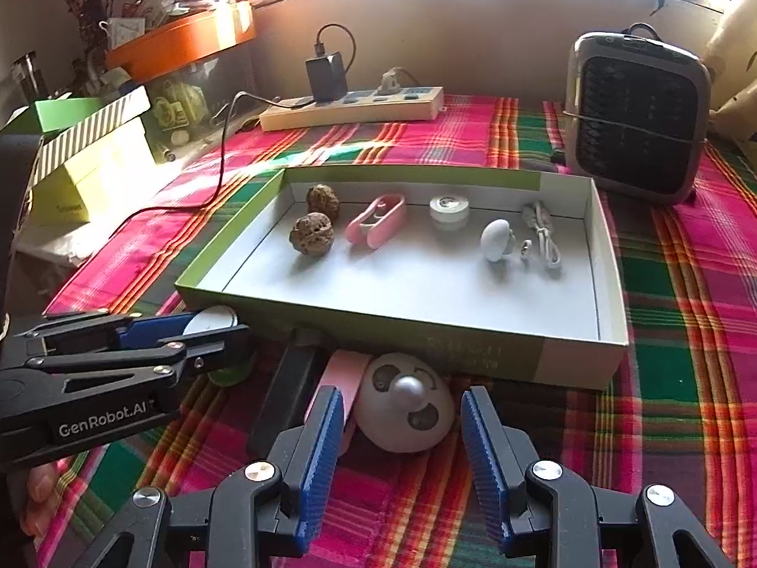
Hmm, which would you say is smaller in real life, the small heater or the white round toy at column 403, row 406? white round toy
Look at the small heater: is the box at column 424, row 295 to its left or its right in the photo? left
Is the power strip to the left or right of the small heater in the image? left
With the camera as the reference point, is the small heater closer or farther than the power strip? closer
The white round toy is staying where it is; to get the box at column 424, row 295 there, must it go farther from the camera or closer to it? closer
